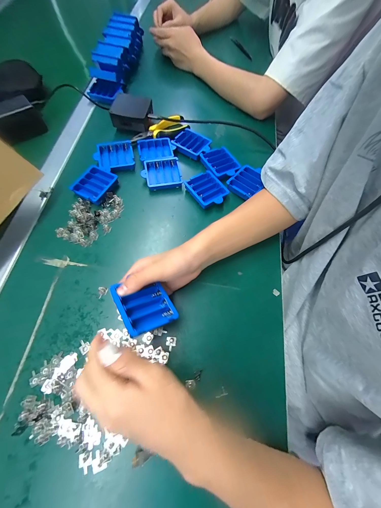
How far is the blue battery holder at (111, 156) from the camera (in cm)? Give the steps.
Endpoints: (93, 156), (133, 156)
Physical span ≈ 8.5 cm
Span in pixels = 133 − 93 = 40 px
Focal length ≈ 200 px
Distance = focal length × physical span / span in pixels = 200 × 8.5 / 40 = 42.5 cm
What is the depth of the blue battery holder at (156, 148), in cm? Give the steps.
Endpoints: (138, 152), (175, 147)
Physical span ≈ 8.2 cm
Span in pixels = √((175 − 138)² + (152 − 147)²) = 37 px
Distance = focal length × physical span / span in pixels = 200 × 8.2 / 37 = 44.3 cm
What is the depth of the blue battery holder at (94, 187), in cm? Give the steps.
Endpoints: (82, 198), (109, 172)
Physical span ≈ 7.2 cm
Span in pixels = √((109 − 82)² + (198 − 172)²) = 37 px
Distance = focal length × physical span / span in pixels = 200 × 7.2 / 37 = 38.9 cm
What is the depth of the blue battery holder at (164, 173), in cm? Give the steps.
Endpoints: (141, 175), (180, 170)
Physical span ≈ 8.1 cm
Span in pixels = √((180 − 141)² + (175 − 170)²) = 39 px
Distance = focal length × physical span / span in pixels = 200 × 8.1 / 39 = 41.5 cm
